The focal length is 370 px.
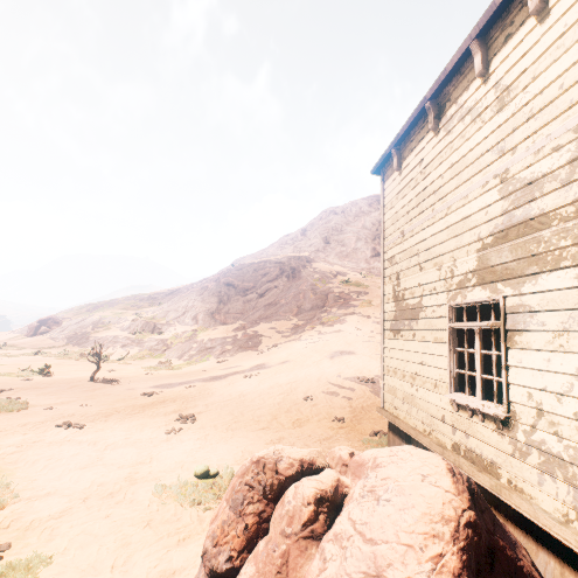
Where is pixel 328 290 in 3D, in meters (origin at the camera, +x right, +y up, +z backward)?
(3.33, -0.09, -31.61)

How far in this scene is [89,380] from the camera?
1733 cm

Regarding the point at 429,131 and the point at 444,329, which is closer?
the point at 444,329

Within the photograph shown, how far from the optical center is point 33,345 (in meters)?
39.7

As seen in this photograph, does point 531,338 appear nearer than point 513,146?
Yes

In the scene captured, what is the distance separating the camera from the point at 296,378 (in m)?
15.4

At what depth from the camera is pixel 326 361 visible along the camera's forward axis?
17.4 meters

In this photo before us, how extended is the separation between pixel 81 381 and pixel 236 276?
23.4m

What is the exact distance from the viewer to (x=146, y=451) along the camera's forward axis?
851 cm

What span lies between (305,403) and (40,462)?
316 inches

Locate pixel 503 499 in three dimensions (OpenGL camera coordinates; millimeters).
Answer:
(2561, -2507, -4569)

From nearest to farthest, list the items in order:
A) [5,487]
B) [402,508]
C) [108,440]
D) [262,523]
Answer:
1. [402,508]
2. [262,523]
3. [5,487]
4. [108,440]

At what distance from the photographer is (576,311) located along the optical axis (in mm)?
3763

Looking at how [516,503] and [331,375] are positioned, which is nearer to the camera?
[516,503]

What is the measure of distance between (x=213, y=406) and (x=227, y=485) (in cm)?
608

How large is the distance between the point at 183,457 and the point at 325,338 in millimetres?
13842

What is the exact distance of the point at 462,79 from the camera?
602 cm

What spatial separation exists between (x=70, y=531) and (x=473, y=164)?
7.79m

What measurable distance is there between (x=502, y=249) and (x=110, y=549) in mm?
6314

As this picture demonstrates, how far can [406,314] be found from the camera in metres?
7.92

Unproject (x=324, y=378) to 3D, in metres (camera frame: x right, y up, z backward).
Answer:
(1.41, -3.64, -15.26)

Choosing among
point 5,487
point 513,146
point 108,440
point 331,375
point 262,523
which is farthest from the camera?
point 331,375

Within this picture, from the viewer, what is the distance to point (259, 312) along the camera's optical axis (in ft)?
106
